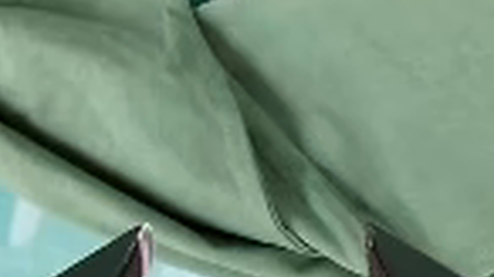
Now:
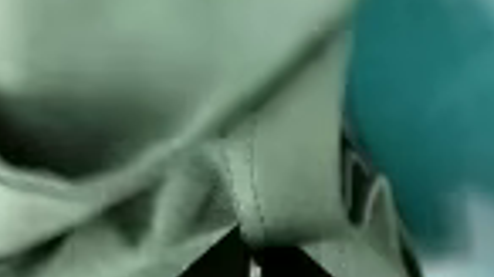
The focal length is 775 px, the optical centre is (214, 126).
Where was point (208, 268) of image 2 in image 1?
on the gripper
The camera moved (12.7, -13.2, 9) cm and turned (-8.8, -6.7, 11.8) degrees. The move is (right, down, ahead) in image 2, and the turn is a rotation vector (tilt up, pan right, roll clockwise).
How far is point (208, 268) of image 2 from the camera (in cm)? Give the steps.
Match in image 1: it moves with the camera, so can't triangulate
Depth ≈ 14.1 cm
